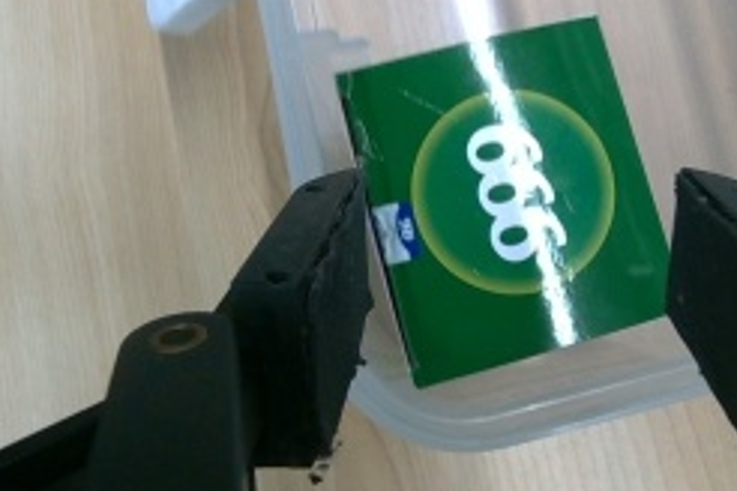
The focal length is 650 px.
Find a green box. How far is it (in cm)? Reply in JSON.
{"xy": [513, 211], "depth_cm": 17.1}
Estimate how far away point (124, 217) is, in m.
0.236
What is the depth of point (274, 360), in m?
0.072
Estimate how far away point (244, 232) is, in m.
0.240
